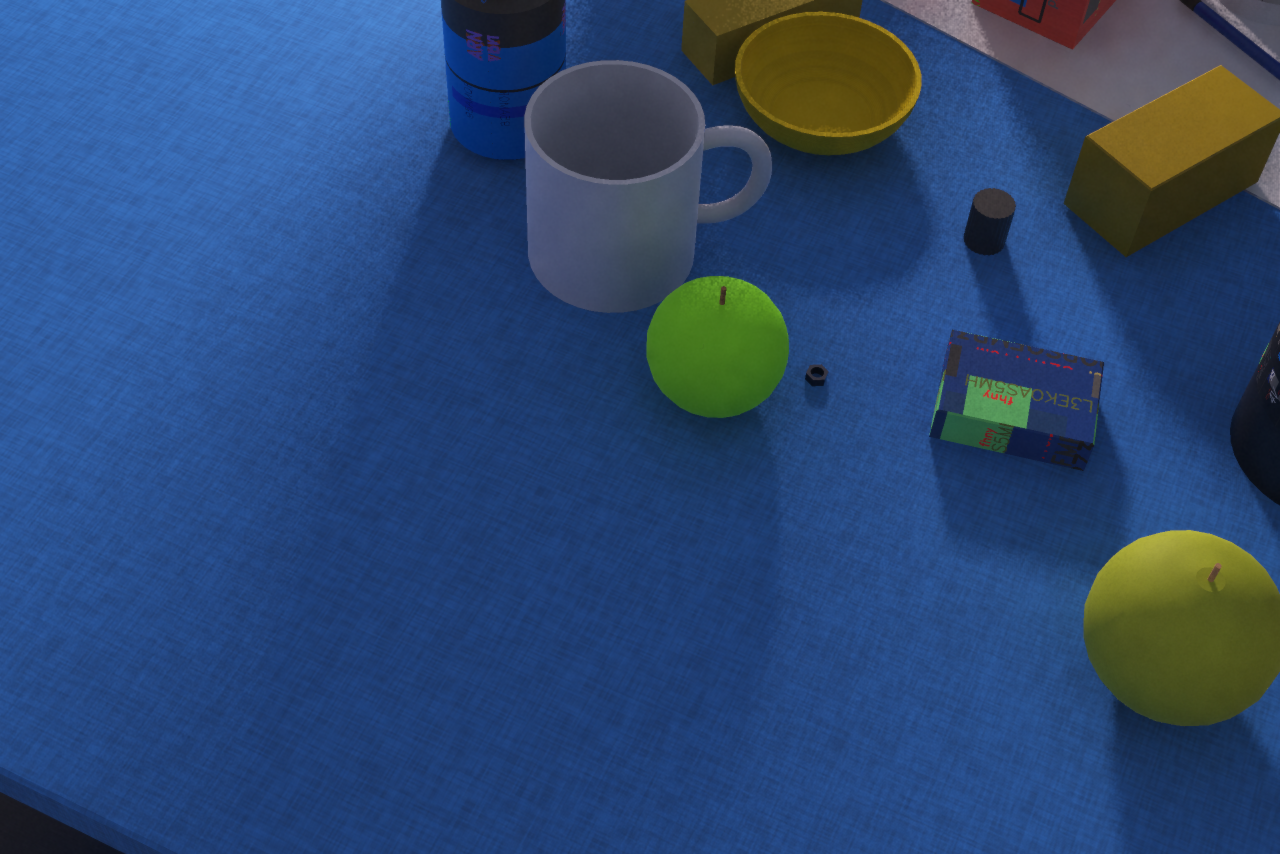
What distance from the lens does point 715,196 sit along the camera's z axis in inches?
35.59

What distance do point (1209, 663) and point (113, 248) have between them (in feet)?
1.840

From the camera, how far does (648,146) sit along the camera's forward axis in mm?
869

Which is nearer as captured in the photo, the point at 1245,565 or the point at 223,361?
the point at 1245,565

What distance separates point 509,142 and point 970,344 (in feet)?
0.868

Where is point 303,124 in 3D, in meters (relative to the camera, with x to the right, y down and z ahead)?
(-0.183, -0.164, 0.927)

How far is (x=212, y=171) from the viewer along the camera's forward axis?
0.903m

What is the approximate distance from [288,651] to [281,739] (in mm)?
42

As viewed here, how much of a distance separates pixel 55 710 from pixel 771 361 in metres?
0.344

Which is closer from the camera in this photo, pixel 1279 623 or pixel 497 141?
pixel 1279 623

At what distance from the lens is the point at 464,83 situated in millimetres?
874

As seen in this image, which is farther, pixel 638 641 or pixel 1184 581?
pixel 638 641

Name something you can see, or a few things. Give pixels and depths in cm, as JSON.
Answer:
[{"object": "box", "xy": [1018, 400], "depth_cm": 79.9}, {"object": "cap", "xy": [989, 221], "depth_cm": 86.5}]

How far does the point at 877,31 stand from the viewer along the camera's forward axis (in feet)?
3.081

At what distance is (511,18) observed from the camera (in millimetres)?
833

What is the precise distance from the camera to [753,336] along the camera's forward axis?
0.772 meters

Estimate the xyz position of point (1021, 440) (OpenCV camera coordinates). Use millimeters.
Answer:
(178, 6, 796)

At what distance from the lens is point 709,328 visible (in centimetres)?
77.0
